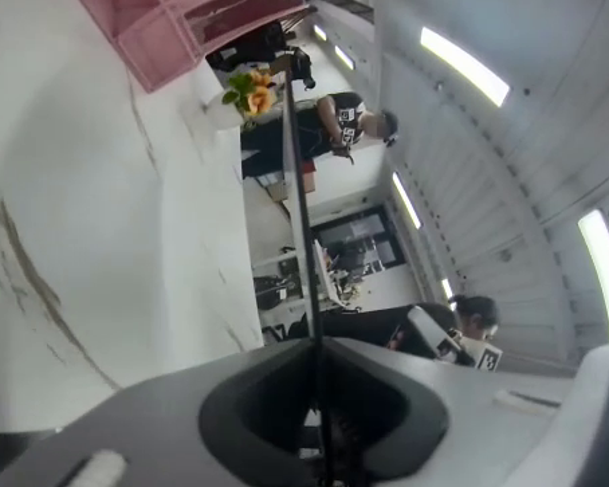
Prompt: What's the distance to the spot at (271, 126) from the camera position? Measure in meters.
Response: The camera is 1.301 m from the spot at (271, 126).

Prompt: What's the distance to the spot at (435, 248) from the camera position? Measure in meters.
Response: The camera is 3.386 m from the spot at (435, 248).

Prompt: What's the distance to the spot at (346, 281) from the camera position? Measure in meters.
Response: The camera is 3.027 m from the spot at (346, 281).

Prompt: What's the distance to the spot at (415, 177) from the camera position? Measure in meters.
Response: The camera is 3.650 m from the spot at (415, 177).

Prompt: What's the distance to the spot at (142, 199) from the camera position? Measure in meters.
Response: The camera is 0.185 m from the spot at (142, 199).

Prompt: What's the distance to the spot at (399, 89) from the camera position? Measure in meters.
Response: The camera is 2.881 m from the spot at (399, 89).

